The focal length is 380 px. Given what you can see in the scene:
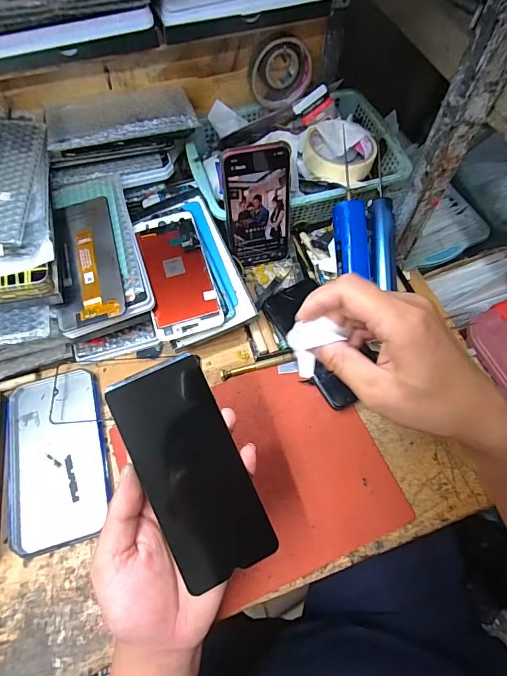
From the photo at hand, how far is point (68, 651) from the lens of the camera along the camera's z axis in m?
0.330

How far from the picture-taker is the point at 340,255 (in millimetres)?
452

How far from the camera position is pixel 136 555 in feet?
0.842

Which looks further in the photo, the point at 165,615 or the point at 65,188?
the point at 65,188

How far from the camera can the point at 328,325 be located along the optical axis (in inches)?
10.89

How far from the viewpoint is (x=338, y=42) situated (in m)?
0.502

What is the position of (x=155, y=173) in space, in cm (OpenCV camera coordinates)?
(-12.2, -20.4, 47.8)

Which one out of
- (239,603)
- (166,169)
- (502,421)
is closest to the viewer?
(502,421)

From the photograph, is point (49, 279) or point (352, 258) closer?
point (49, 279)

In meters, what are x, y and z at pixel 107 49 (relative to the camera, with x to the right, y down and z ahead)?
(-0.140, -0.276, 0.367)

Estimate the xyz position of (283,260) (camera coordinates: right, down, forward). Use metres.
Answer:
(0.040, -0.102, 0.506)

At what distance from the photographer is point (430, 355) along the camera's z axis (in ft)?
0.756

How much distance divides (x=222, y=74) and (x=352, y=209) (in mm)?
246

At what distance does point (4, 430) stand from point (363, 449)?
381 mm

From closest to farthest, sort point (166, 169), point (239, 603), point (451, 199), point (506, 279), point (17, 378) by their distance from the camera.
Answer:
point (239, 603)
point (17, 378)
point (166, 169)
point (506, 279)
point (451, 199)

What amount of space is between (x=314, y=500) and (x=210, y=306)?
0.745 feet

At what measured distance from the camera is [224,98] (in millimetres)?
513

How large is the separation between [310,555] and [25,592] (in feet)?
0.861

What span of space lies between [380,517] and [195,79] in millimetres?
550

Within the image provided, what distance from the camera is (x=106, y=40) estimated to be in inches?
14.06

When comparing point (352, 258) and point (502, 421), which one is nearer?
point (502, 421)

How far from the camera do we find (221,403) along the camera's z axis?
0.421m

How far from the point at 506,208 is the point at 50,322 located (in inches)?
27.99
